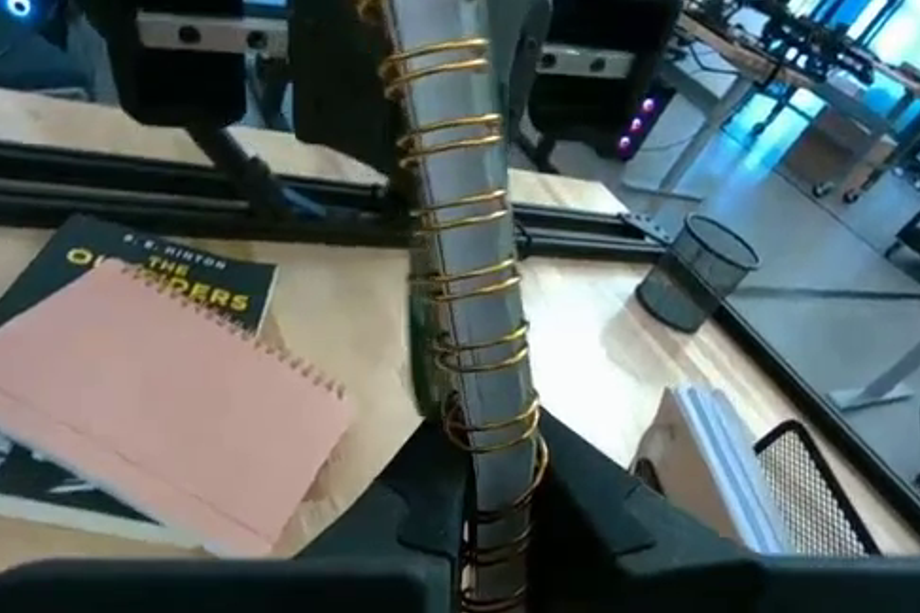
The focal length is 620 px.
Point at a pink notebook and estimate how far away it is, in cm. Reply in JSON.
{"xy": [192, 419], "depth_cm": 32.7}
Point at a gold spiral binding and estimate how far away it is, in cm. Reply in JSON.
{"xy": [504, 604], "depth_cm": 8.5}
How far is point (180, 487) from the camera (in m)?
0.30
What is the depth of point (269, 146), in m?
0.60
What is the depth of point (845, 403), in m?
2.45
